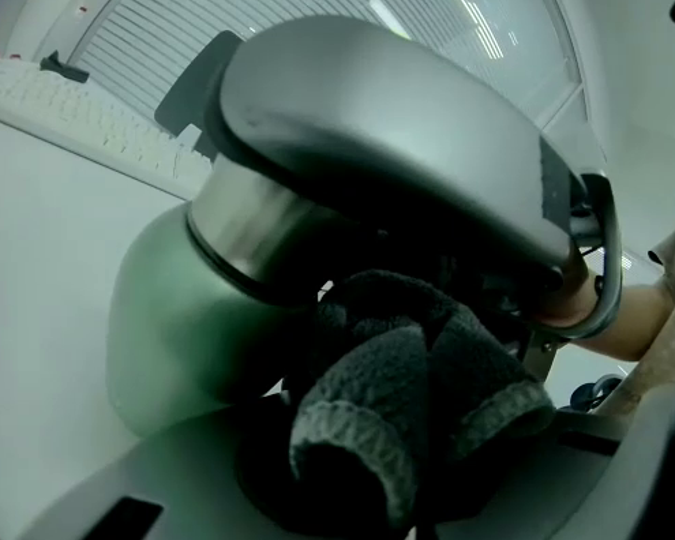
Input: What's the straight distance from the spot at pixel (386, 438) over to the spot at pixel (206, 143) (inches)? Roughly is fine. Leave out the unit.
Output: 22
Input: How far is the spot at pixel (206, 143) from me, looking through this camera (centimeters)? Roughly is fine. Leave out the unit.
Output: 38
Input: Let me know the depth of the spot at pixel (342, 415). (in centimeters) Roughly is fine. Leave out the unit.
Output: 7
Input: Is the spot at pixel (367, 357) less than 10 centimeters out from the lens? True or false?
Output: true
